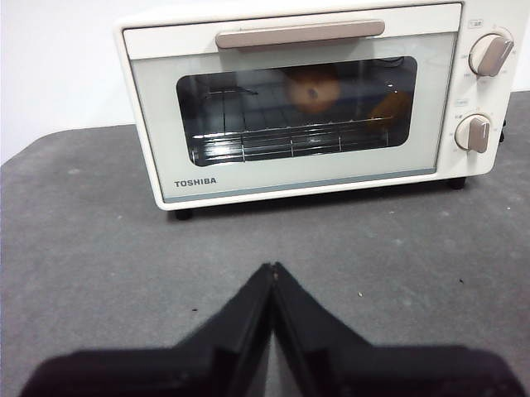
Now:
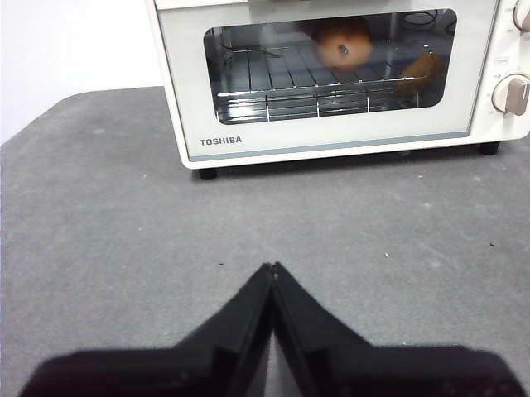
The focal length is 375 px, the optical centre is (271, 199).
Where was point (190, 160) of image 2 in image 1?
[164, 201]
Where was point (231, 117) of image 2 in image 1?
[207, 156]
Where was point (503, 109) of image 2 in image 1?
[465, 147]
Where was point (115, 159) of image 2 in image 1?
[90, 200]
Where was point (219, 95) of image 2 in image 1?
[193, 137]
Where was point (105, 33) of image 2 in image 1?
[83, 74]
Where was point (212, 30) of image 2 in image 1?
[185, 78]
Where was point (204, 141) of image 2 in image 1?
[178, 182]
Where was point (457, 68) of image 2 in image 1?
[420, 110]
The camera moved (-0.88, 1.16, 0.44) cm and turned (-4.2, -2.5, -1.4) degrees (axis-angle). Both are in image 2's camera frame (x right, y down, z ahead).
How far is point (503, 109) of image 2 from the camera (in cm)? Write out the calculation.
Same point in image 1: (465, 147)
Lens distortion: small
Without the rotation = (465, 147) rotated by (4.2, 2.5, 1.4) degrees = (491, 122)
Parallax in y = 122 − 109 = 13 px
Pixels from centre = 122 − 199 = -77 px
Depth = (focal length × move down − pixels from centre × move ahead) ÷ parallax = (375 × 1.16 − (-77) × 0.44) ÷ 13 = (435 − (-33.88)) ÷ 13 = 468.88 ÷ 13 = 36.1 cm
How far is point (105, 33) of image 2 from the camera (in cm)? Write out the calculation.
Same point in image 1: (83, 74)
Lens distortion: small
Without the rotation = (83, 74) rotated by (4.2, 2.5, 1.4) degrees = (102, 41)
Parallax in y = 41 − 33 = 8 px, too small to triangulate
Estimated depth ≈ 69.6 cm
